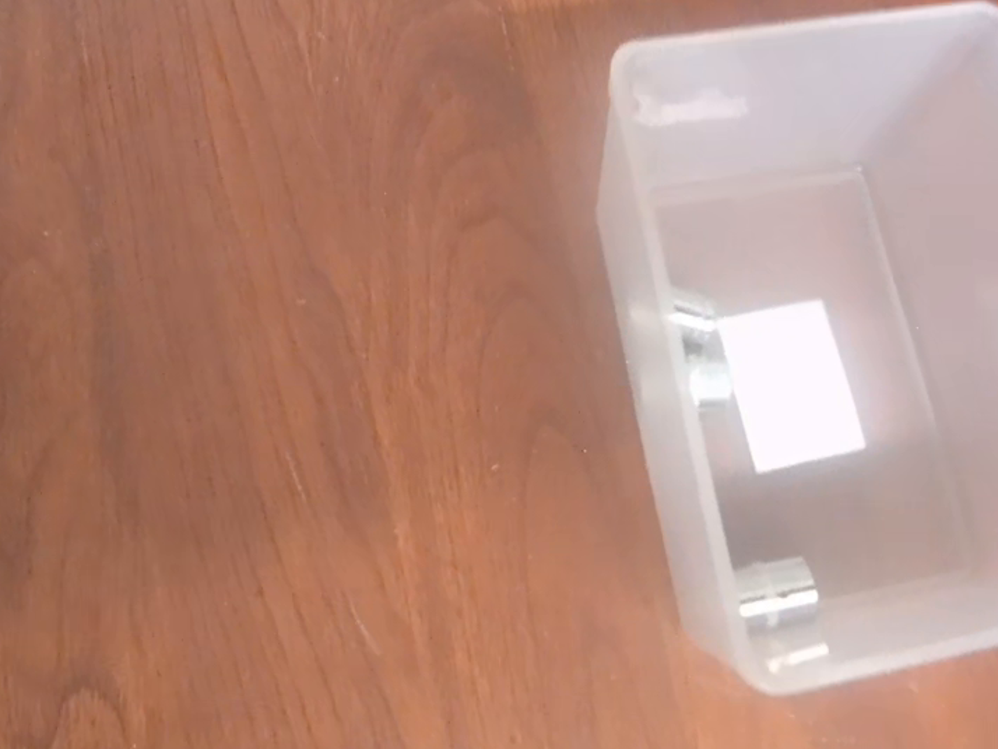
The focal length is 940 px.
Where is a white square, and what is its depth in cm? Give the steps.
Location: (790, 386)
Opposite edges: (734, 398), (844, 370)
Size in the image = √((844 - 734)² + (398 - 370)²) = 114 px
True size ≈ 3.6 cm
Distance = focal length × true size / size in the image = 940 × 3.6 / 114 = 29.7 cm
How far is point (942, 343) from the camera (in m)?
0.285
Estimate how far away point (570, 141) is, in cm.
30.5
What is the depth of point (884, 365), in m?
0.294
